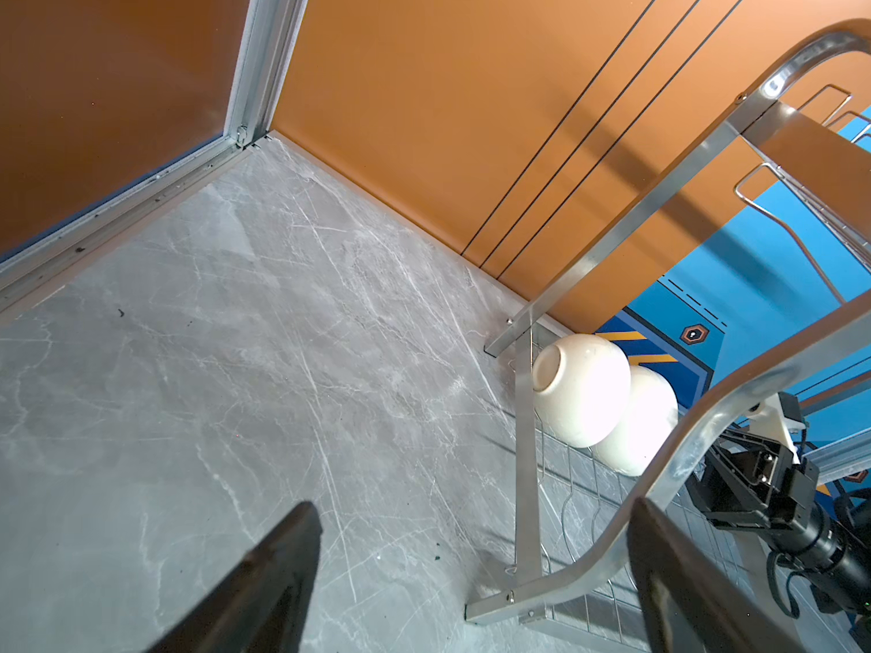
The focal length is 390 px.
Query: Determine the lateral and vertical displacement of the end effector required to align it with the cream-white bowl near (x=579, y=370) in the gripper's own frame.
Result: 3.9 inches to the right; 5.5 inches down
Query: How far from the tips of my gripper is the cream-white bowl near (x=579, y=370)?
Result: 11.9 inches
